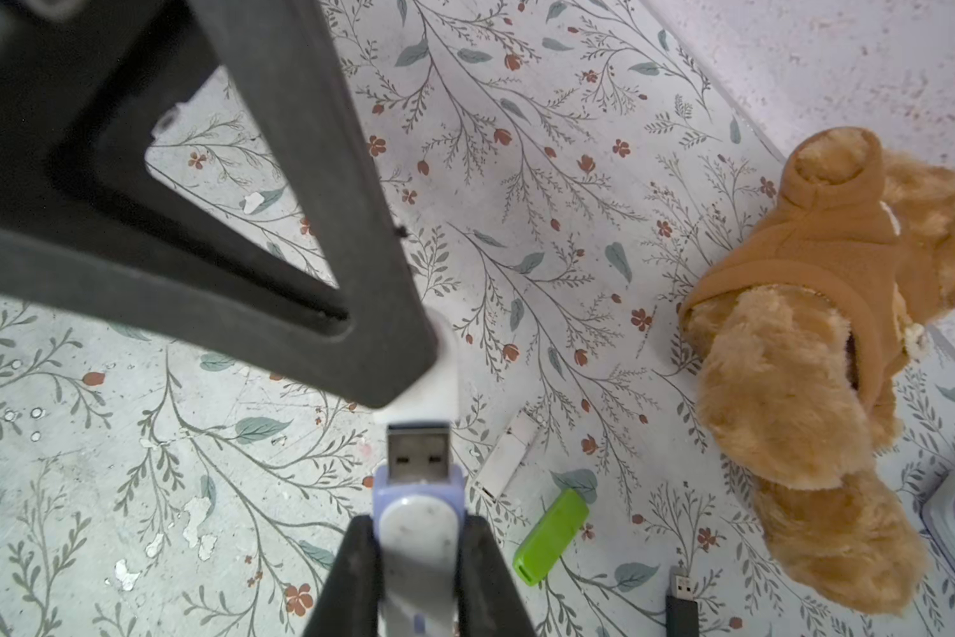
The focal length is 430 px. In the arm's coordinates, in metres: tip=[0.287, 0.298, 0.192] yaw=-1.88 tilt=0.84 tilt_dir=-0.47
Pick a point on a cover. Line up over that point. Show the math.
Cover: at (444, 377)
Spot straight below the gripper: (420, 543)
Gap right in the picture ≈ -0.001 m
Gap up in the picture ≈ 0.029 m
Picture right, in the arm's axes = (cos(yaw), sin(yaw)) = (cos(-1.88), sin(-1.88)) = (-0.304, -0.953)
Picture up, in the arm's axes = (-sin(yaw), cos(yaw)) = (0.953, -0.304)
Move = gap right * picture right + gap up * picture up = -0.001 * (-0.304, -0.953) + 0.029 * (0.953, -0.304) = (0.028, -0.008) m
Target = tip + move = (0.287, 0.298) + (0.028, -0.008) = (0.315, 0.290) m
Length of the move = sqrt(0.028^2 + (-0.008)^2) = 0.029 m
Lined up before the move (within 0.02 m)? 0.029 >= 0.02, so no
